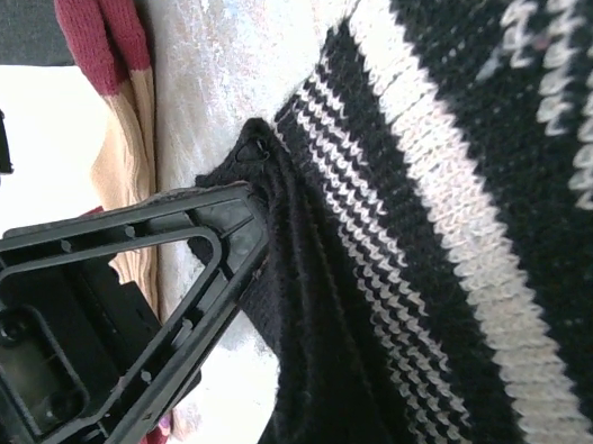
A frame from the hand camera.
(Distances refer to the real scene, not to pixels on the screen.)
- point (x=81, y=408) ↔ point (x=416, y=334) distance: 7.8 cm
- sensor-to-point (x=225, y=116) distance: 13.7 cm
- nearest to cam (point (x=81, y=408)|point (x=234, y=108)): Point (x=81, y=408)
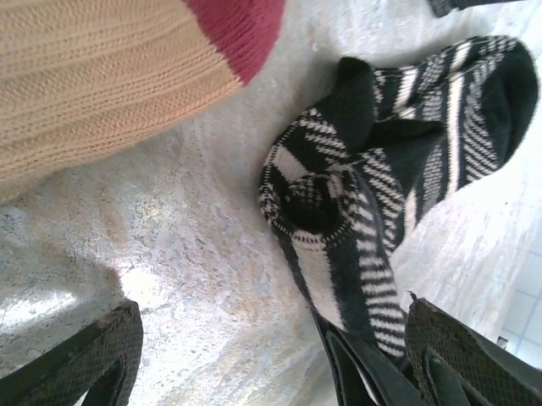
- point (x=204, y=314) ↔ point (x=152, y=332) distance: 1.9 cm
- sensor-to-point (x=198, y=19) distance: 7.3 cm
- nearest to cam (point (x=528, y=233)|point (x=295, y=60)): Point (x=295, y=60)
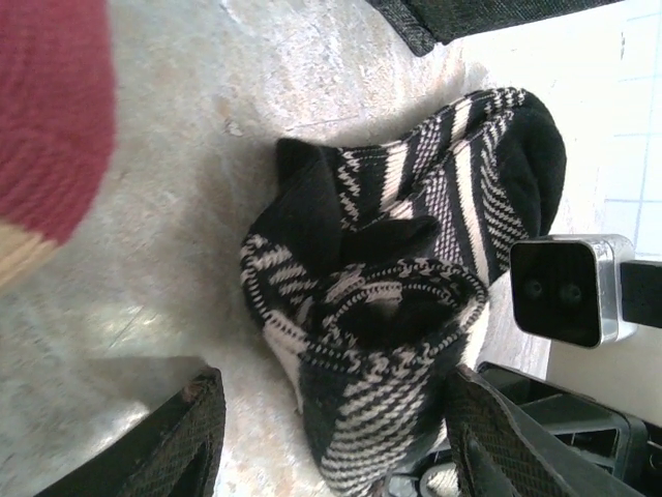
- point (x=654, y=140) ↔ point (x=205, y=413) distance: 59.2 cm
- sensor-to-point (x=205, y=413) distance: 8.2 cm
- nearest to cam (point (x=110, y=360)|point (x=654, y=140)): Point (x=110, y=360)
